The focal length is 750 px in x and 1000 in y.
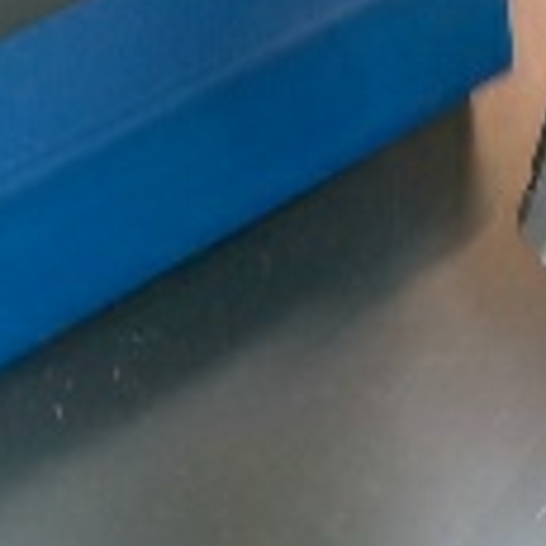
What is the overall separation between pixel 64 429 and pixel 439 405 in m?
0.081

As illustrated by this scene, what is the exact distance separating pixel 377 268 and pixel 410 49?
41 millimetres

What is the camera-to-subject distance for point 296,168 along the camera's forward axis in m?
0.153

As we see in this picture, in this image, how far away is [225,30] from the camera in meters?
0.143

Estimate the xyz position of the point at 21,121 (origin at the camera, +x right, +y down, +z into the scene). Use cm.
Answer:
(-4.6, -2.1, 14.0)

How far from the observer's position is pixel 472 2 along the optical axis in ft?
0.494

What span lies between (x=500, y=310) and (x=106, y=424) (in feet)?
0.291

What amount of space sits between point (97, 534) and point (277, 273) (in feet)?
0.185

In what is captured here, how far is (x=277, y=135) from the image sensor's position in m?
0.148

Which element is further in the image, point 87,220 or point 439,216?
point 439,216

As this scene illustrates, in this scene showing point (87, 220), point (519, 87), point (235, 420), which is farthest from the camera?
point (519, 87)

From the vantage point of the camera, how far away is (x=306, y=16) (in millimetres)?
143

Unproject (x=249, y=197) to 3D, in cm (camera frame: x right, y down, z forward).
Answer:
(-0.5, -1.2, 15.2)

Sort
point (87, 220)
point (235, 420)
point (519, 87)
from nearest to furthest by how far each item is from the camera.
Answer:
point (87, 220) < point (235, 420) < point (519, 87)

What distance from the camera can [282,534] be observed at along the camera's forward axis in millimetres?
155

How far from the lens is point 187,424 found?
0.539 feet

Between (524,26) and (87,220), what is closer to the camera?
(87,220)

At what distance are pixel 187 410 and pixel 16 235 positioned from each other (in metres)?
0.047

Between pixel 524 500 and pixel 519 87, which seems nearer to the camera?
pixel 524 500

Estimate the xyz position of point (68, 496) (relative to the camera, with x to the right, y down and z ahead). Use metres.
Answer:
(-0.042, 0.034, 0.161)

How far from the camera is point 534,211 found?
13.8cm

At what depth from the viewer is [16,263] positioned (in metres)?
0.142

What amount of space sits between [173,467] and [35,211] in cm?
5.0
